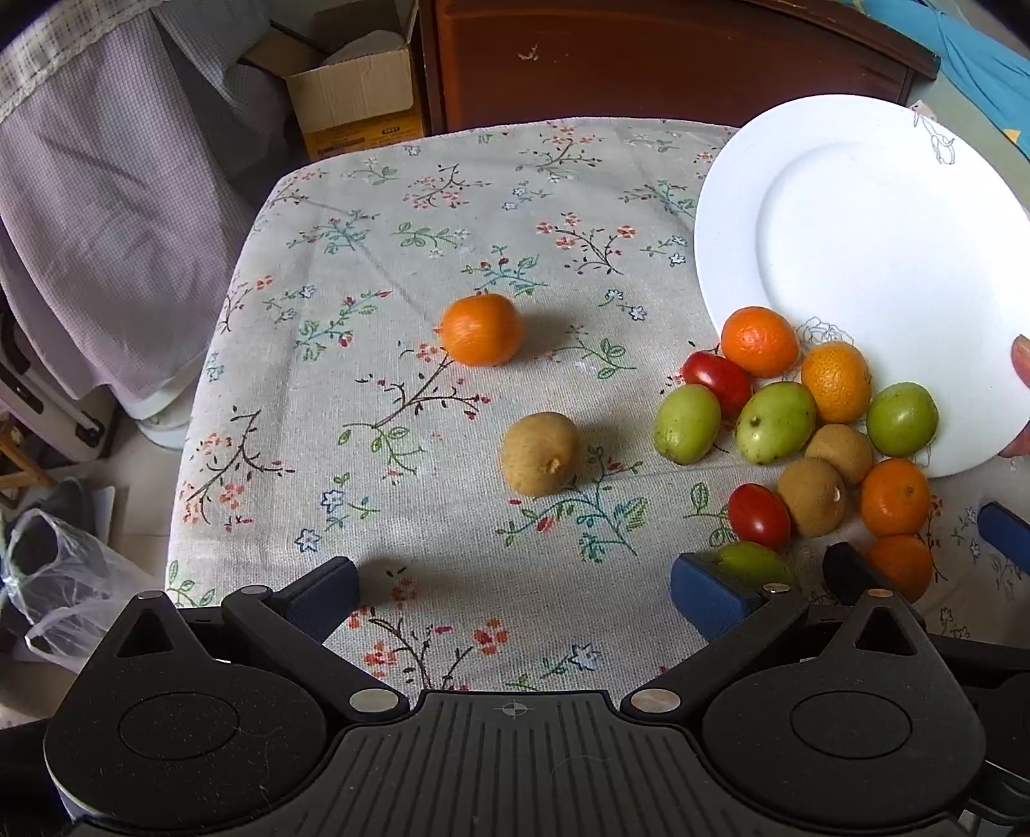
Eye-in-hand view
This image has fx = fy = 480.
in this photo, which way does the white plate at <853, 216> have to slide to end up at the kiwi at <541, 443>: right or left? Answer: left
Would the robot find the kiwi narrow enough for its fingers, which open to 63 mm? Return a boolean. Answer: True
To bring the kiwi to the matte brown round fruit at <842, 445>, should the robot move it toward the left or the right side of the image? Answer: right
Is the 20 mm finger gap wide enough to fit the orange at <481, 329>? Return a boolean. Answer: False
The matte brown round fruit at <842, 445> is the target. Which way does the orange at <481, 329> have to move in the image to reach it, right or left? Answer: right
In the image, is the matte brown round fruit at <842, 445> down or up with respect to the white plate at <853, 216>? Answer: down
